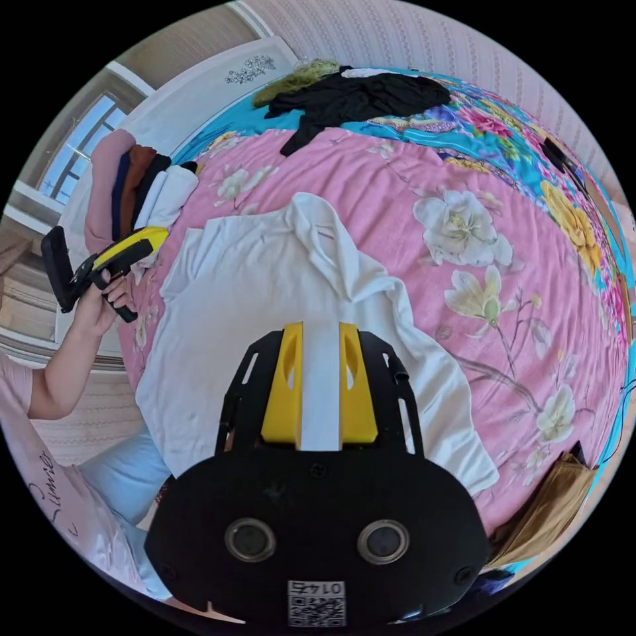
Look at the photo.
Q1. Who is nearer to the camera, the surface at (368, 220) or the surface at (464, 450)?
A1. surface at (464, 450)

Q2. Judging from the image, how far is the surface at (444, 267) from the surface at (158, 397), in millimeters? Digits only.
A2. 540

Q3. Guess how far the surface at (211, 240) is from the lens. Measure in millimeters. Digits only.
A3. 304

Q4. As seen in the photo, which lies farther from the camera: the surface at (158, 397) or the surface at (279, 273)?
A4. surface at (158, 397)

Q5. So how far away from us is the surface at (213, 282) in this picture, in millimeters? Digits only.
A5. 290

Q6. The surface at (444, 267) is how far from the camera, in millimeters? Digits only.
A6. 170

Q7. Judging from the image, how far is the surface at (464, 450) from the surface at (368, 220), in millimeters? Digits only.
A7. 291

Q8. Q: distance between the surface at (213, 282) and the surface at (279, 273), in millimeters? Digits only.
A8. 139

